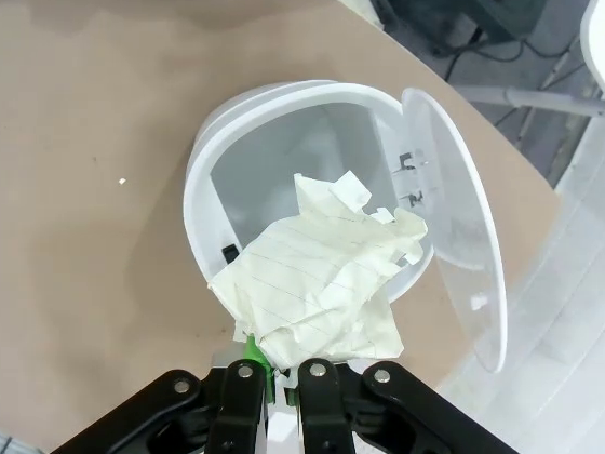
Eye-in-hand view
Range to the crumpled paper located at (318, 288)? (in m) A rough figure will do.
0.12 metres
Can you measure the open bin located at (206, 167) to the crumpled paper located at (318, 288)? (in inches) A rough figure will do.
3 inches
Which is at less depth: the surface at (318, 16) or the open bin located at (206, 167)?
The open bin located at (206, 167)
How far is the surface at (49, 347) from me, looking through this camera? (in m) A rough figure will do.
0.33 metres
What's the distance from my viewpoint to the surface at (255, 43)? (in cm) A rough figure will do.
28 centimetres
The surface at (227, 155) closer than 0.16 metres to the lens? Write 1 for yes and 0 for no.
0
